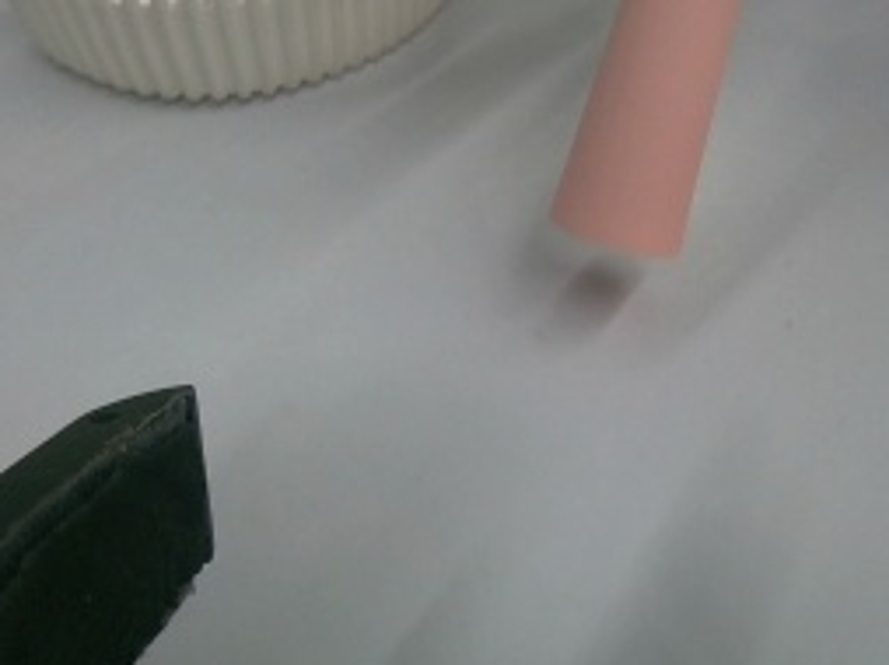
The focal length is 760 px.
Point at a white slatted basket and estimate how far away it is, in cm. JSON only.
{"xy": [183, 22], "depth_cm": 20.0}
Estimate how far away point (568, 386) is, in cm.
16.8
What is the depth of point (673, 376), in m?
0.172
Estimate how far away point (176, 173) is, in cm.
20.5
